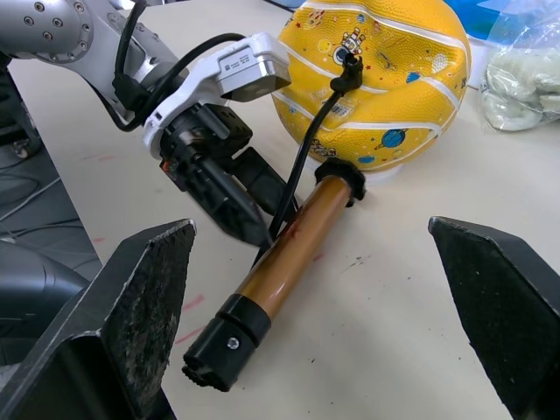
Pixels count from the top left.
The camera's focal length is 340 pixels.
the camera and the point at (220, 169) less than 50 centimetres apart? Return a boolean. Answer: true
whats closer to the camera the point at (30, 299) or the point at (29, 45)
Tell me briefly. Answer: That's the point at (29, 45).
What's the camera's distance to the hand pump located at (289, 263) in centimeters? Tell me briefly. Answer: Roughly 21.3 centimetres from the viewpoint.
How far is the point at (399, 77) from where the picture was taken in centimeters? Tell me briefly. Answer: Roughly 28.5 centimetres.
Guess how far the point at (185, 91) is from the lens. In centimeters, please. Tell me briefly. Answer: I'd say 22.3 centimetres.
